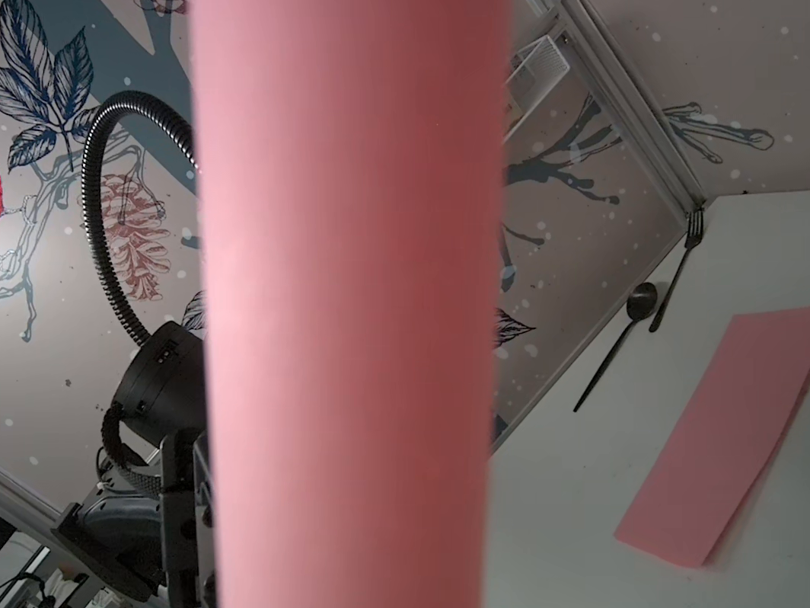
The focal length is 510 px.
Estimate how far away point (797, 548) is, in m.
0.423
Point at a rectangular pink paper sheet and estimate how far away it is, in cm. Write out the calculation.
Location: (745, 398)
Endpoints: (658, 556), (794, 309)
Apparent span = sqrt((794 - 658)^2 + (556 - 309)^2) = 282 px
True span ≈ 30.0 cm
Depth = focal length * true span / apparent span = 510 * 30.0 / 282 = 54.3 cm
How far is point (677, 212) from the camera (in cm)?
85.0
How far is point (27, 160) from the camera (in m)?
0.667
